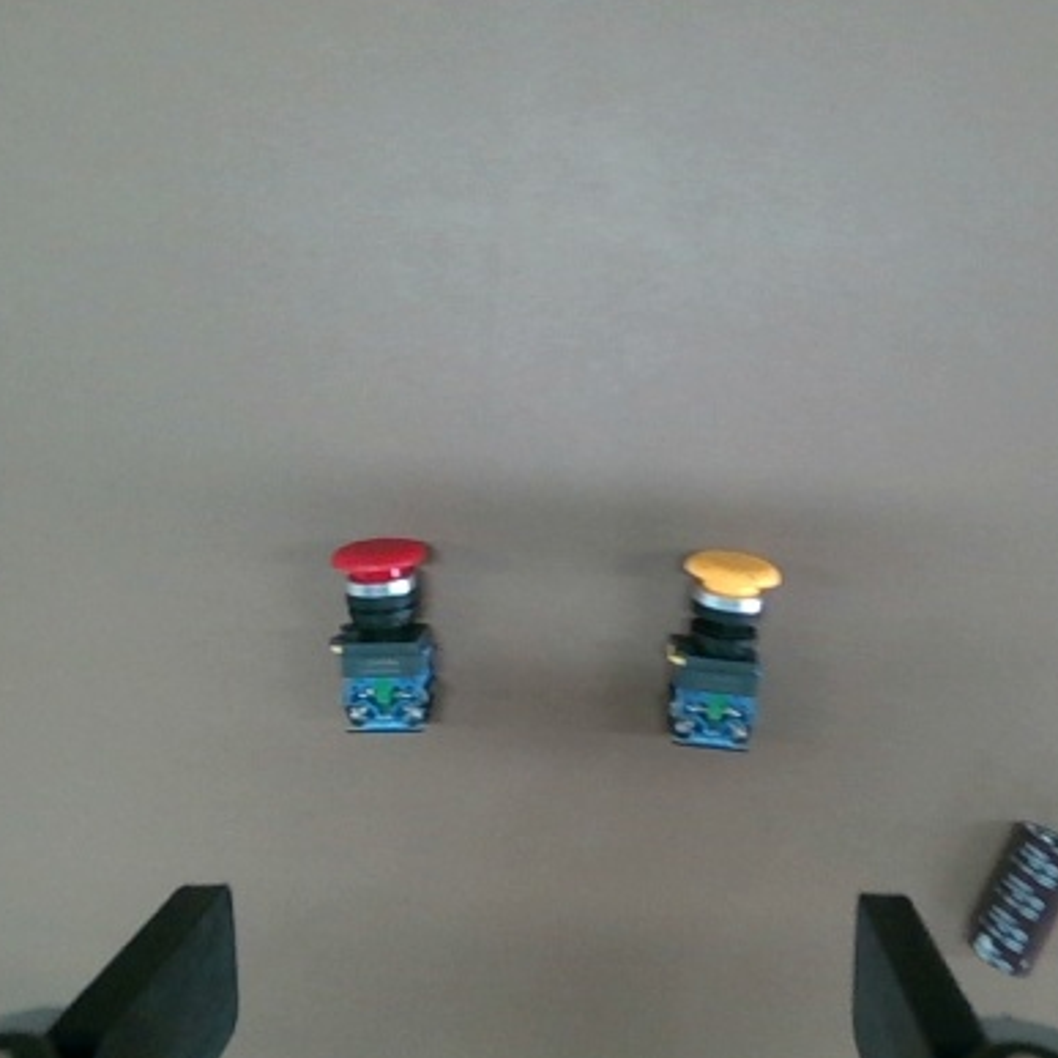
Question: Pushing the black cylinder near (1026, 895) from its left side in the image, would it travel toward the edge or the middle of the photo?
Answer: the edge

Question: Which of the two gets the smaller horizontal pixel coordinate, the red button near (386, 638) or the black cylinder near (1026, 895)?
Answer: the red button

